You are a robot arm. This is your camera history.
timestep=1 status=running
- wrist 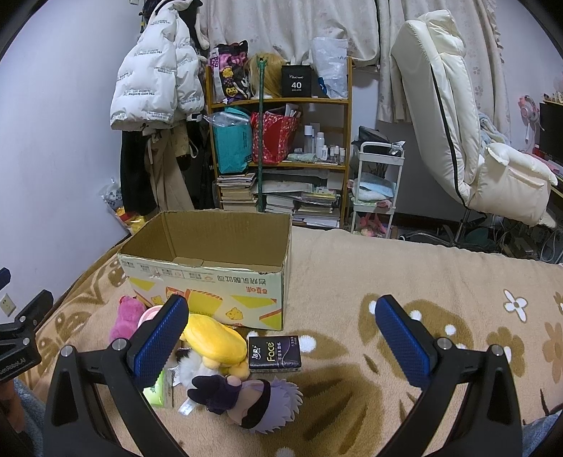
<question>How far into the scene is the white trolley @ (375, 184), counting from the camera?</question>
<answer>93.9 cm.</answer>
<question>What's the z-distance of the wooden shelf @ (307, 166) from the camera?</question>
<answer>102.7 cm.</answer>
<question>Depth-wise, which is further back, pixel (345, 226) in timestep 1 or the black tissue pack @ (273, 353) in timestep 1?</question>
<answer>Pixel (345, 226) in timestep 1.</answer>
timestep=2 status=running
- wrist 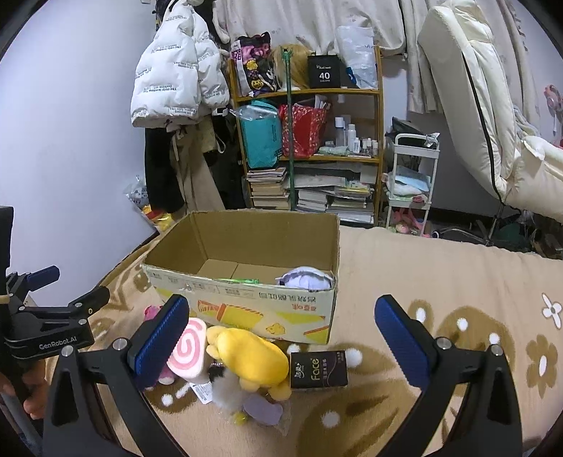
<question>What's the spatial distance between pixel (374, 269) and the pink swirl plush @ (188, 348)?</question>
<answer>31.1 cm.</answer>
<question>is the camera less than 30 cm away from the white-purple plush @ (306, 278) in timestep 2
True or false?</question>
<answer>True.</answer>
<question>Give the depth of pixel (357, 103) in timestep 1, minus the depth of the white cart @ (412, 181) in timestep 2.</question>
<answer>22.4 cm.</answer>
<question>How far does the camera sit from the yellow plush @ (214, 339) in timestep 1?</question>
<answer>21.3 cm.</answer>
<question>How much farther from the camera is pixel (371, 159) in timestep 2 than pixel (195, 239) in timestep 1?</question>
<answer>51.3 cm.</answer>
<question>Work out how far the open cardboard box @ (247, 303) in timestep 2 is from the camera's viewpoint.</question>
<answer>22.5 cm.</answer>
